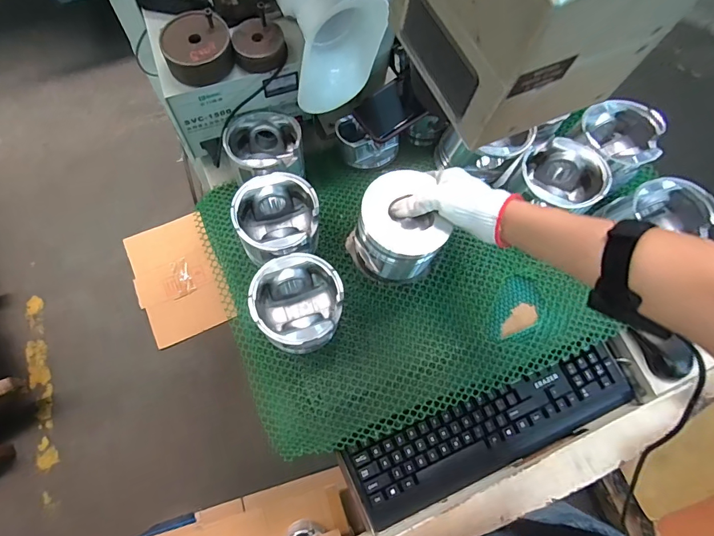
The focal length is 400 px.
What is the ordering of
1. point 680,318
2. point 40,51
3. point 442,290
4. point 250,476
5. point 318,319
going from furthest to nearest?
point 40,51
point 250,476
point 442,290
point 318,319
point 680,318

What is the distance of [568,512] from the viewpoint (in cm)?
58.2

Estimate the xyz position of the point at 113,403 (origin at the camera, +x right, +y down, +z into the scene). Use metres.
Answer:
(-0.771, 0.430, 1.199)

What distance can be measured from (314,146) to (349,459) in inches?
19.45

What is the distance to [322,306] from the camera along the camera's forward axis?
0.530 metres

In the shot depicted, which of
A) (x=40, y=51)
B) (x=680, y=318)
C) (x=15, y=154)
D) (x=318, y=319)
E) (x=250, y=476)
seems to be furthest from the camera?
(x=40, y=51)

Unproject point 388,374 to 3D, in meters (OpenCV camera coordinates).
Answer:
(0.040, 0.141, 0.545)

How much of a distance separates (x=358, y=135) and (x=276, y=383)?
0.393 meters

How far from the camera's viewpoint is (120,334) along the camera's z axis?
4.092 feet

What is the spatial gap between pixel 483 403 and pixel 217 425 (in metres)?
0.926

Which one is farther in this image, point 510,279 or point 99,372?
point 99,372

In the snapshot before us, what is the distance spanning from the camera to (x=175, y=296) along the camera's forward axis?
132.0 centimetres

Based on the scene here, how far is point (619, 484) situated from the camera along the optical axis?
1154 millimetres

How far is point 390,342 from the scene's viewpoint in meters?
0.561

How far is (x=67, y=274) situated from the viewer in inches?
50.89

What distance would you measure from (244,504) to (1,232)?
50.91 inches

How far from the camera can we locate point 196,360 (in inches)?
49.88

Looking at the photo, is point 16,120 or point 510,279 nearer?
point 510,279

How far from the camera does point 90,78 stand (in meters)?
1.629

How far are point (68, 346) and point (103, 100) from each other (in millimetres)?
1054

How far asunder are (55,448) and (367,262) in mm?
1233

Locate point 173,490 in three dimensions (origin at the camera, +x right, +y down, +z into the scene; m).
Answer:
(-0.562, 0.676, 1.174)

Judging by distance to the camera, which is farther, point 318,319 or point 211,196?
point 211,196
